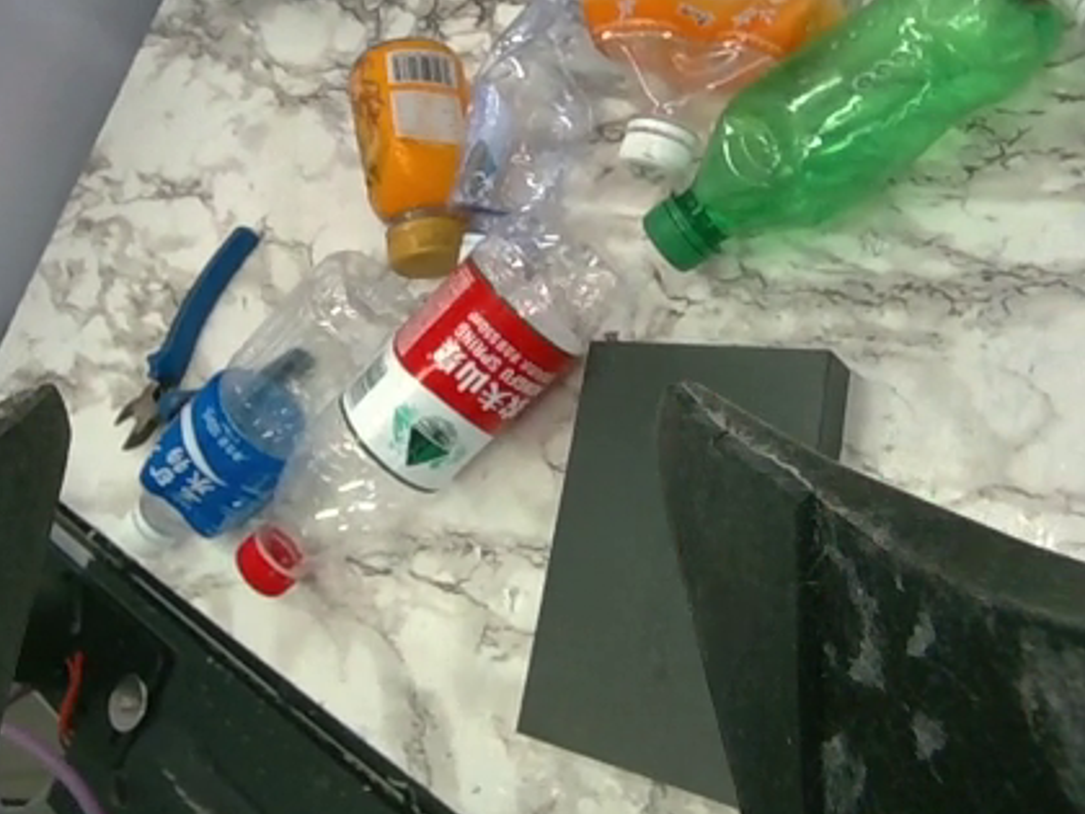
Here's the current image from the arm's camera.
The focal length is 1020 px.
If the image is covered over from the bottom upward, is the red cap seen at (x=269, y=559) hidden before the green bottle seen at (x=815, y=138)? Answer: yes
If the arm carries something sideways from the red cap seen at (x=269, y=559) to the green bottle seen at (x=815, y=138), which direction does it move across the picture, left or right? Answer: right
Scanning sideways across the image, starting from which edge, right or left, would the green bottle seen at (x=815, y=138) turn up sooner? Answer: right
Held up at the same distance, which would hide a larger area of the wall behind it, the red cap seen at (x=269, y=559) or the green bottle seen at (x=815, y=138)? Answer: the green bottle
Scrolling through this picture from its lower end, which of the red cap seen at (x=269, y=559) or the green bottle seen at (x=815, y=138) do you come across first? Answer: the red cap
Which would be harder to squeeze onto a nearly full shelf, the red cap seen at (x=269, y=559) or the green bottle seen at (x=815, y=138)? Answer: the green bottle
